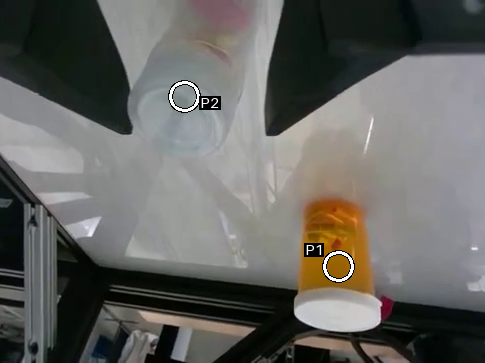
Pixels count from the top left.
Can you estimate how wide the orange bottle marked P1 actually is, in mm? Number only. 38
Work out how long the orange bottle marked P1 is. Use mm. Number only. 76
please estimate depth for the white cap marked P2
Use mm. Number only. 114
